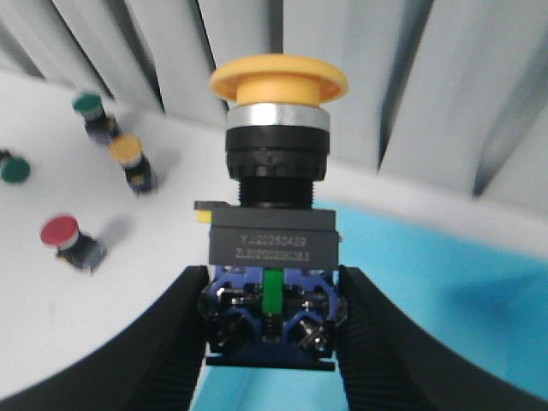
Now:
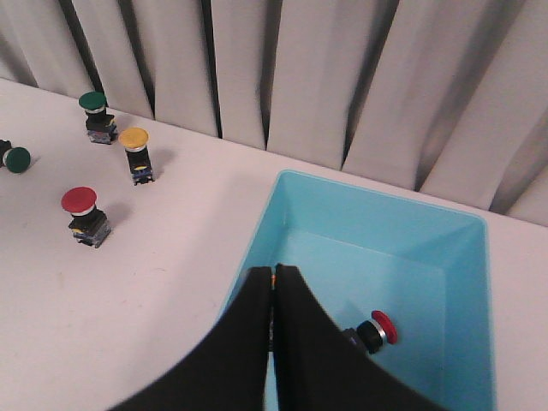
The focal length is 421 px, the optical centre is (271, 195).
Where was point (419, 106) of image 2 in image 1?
[475, 103]
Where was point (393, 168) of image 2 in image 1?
[441, 172]
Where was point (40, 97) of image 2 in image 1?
[44, 89]
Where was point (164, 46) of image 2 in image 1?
[154, 34]
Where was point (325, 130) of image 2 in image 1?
[353, 128]
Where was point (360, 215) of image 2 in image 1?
[390, 246]
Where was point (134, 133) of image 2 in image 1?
[126, 145]
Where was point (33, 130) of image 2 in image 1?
[35, 130]
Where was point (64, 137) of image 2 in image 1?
[66, 138]
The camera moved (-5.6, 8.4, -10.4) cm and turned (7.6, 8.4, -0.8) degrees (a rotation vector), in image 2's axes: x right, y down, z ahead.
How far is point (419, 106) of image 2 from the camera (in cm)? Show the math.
Match in image 1: (475, 103)
Lens distortion: small
Without the rotation = (475, 103) rotated by (-7.6, -8.4, 0.8) degrees = (401, 166)
Disparity in y = 166 - 106 = 60 px
Pixels from centre = 166 - 195 = -29 px
Depth = (focal length * move down - pixels from centre * move ahead) / disparity = (421 * 8.4 - (-29) * (-10.4)) / 60 = (3536.4 - 301.6) / 60 = 3234.8 / 60 = 53.9 cm
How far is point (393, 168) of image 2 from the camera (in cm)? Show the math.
Match in image 1: (441, 172)
Lens distortion: small
Without the rotation = (441, 172) rotated by (-7.6, -8.4, 0.8) degrees = (373, 230)
Disparity in y = 230 - 168 = 62 px
Pixels from centre = 230 - 195 = 35 px
Depth = (focal length * move down - pixels from centre * move ahead) / disparity = (421 * 8.4 - 35 * (-10.4)) / 62 = (3536.4 - (-364)) / 62 = 3900.4 / 62 = 62.9 cm
